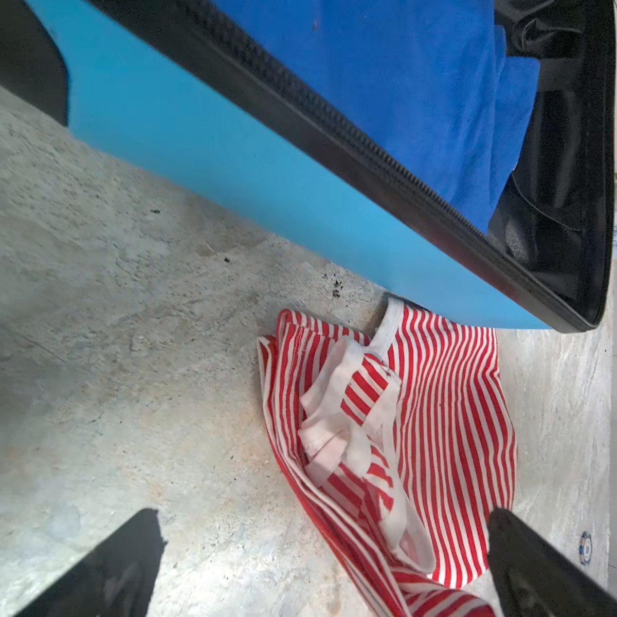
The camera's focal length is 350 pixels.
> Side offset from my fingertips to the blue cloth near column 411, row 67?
right 4.8 cm
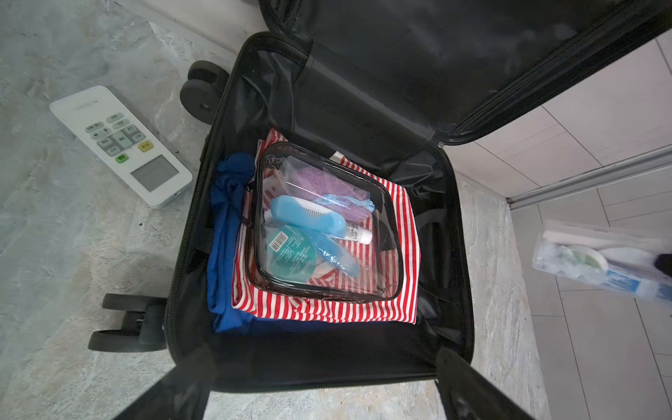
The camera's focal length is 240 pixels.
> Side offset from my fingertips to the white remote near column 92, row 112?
left 23.7 cm
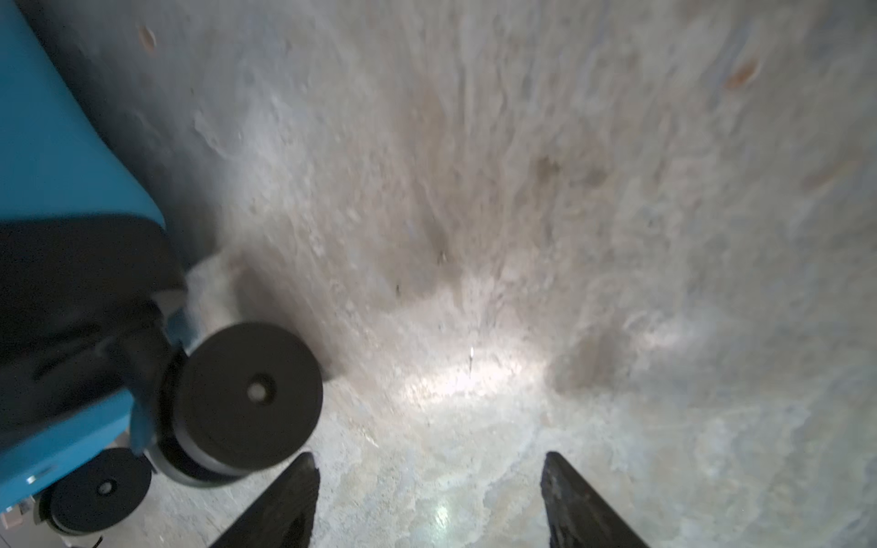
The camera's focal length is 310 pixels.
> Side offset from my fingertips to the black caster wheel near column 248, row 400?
left 6.8 cm
